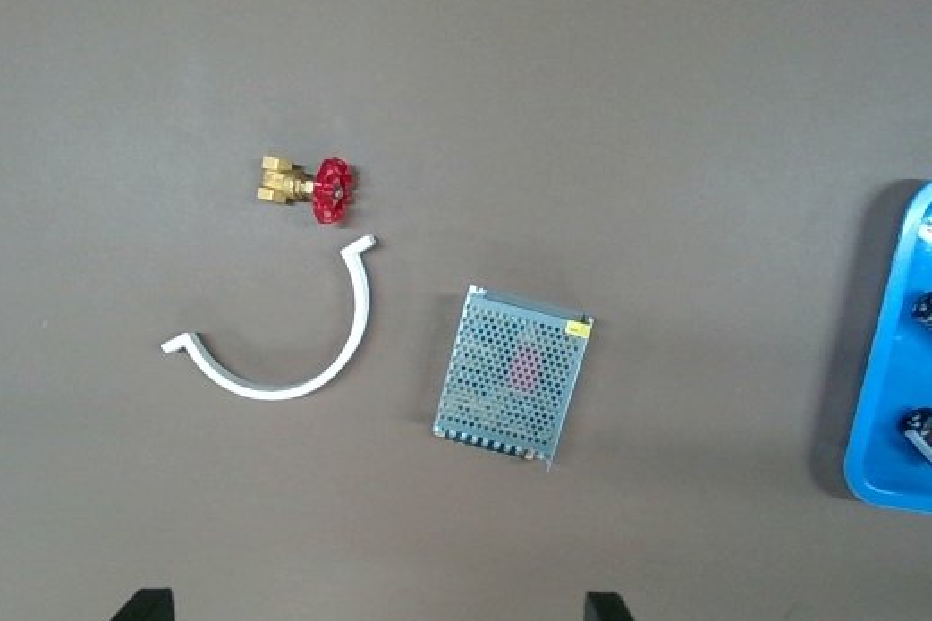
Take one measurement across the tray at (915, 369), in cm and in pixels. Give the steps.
True span ≈ 24.8 cm
Edges: (916, 195), (916, 509)
Span in pixels = 509 − 195 = 314 px
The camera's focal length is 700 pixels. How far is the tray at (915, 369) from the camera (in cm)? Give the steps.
Distance = focal length × true span / span in pixels = 700 × 24.8 / 314 = 55.3 cm
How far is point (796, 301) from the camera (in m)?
0.562
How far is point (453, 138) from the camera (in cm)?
55.6
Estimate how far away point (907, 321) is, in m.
0.555
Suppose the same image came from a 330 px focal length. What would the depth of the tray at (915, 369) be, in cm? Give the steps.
Distance = focal length × true span / span in pixels = 330 × 24.8 / 314 = 26.1 cm
